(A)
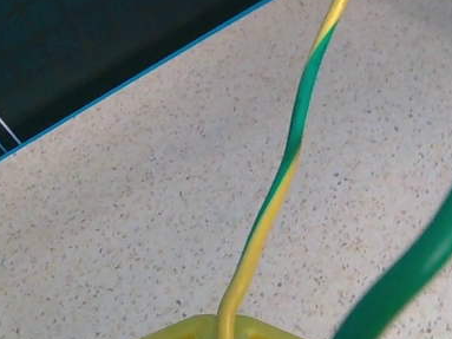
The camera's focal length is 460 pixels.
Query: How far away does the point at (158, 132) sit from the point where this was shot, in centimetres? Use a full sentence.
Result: The range from the camera to the point at (158, 132) is 47.2 cm.
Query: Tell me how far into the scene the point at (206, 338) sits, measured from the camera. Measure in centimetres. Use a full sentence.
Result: Along the camera's viewing axis, the point at (206, 338) is 7.9 cm out.
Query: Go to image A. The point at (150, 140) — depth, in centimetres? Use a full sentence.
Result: The point at (150, 140) lies at roughly 46.8 cm from the camera.
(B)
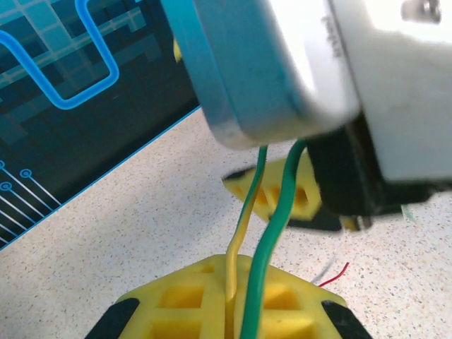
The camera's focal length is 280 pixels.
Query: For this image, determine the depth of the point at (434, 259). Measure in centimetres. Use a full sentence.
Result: The distance from the camera to the point at (434, 259) is 33.0 cm.
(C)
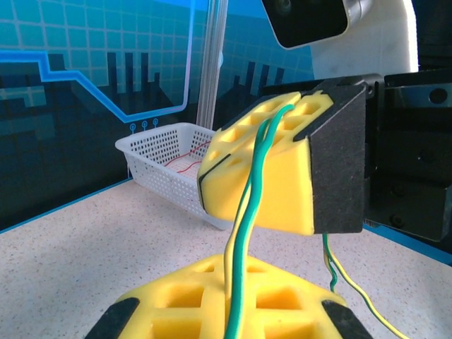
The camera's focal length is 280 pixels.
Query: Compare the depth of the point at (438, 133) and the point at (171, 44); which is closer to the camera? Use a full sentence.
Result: When the point at (438, 133) and the point at (171, 44) are compared by distance to the camera, the closer is the point at (438, 133).
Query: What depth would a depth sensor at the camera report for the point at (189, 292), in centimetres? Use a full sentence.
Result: The distance between the lens and the point at (189, 292) is 7.2 cm.
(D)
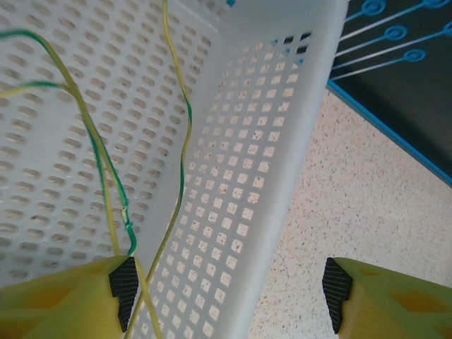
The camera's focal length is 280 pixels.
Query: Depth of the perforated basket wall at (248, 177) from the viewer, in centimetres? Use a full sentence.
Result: The depth of the perforated basket wall at (248, 177) is 18.3 cm.
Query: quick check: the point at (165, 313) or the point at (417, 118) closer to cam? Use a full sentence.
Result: Of the point at (417, 118) and the point at (165, 313), the one nearer the lens is the point at (165, 313).
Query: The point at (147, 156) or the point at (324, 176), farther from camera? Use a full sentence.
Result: Ranking the point at (147, 156) and the point at (324, 176) by depth, the farther comes out as the point at (324, 176).
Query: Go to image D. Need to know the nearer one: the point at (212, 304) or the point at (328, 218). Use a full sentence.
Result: Depth-wise, of the point at (212, 304) and the point at (328, 218), the nearer is the point at (212, 304).
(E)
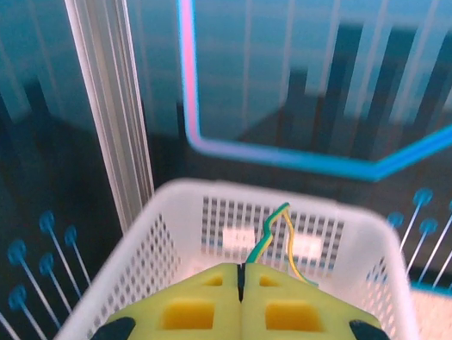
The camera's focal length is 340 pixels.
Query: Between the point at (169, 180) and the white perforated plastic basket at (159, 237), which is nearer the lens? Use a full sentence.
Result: Measured from the camera, the closer of the white perforated plastic basket at (159, 237) and the point at (169, 180) is the white perforated plastic basket at (159, 237).
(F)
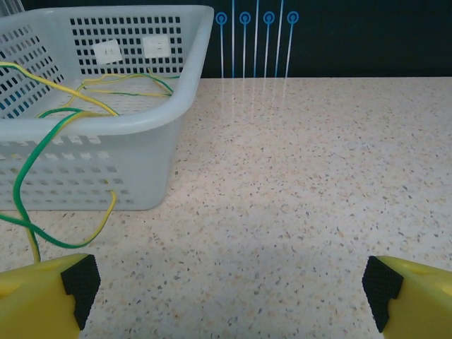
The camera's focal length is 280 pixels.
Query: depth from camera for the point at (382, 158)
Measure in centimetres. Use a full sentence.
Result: The point at (382, 158) is at a depth of 27.9 cm.
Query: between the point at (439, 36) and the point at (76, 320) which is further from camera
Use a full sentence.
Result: Of the point at (439, 36) and the point at (76, 320), the more distant from the viewpoint is the point at (439, 36).
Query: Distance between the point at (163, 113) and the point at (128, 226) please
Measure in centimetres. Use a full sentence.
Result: The distance from the point at (163, 113) to the point at (128, 226) is 11.2 cm.
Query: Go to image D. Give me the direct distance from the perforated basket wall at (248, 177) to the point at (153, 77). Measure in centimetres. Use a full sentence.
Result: Measured in 3D, the distance from the perforated basket wall at (248, 177) to the point at (153, 77) is 11.4 cm.
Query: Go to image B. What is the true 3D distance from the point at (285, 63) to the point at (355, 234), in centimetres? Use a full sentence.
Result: Going straight from the point at (285, 63) to the point at (355, 234) covers 38.8 cm.
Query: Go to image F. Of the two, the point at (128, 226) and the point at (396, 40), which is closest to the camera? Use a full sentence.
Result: Comparing how far the point at (128, 226) and the point at (396, 40) are from the camera, the nearer is the point at (128, 226).
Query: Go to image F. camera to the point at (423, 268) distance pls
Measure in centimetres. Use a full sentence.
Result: The z-distance from the camera to the point at (423, 268) is 7.8 cm.
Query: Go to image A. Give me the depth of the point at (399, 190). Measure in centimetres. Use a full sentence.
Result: The estimated depth of the point at (399, 190) from the camera is 37.5 cm.
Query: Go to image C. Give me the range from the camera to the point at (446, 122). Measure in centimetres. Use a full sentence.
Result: The camera is separated from the point at (446, 122) by 10.4 cm.
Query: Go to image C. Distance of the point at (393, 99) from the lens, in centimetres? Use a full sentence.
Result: The camera is separated from the point at (393, 99) by 11.7 cm.
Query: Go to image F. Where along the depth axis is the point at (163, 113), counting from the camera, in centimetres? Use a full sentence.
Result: In camera coordinates, the point at (163, 113) has a depth of 14.3 cm.
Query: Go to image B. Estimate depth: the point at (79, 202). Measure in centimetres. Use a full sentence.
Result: The point at (79, 202) has a depth from the camera of 53.0 cm.
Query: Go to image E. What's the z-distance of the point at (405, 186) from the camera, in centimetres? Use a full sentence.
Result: In camera coordinates, the point at (405, 186) has a depth of 35.2 cm.
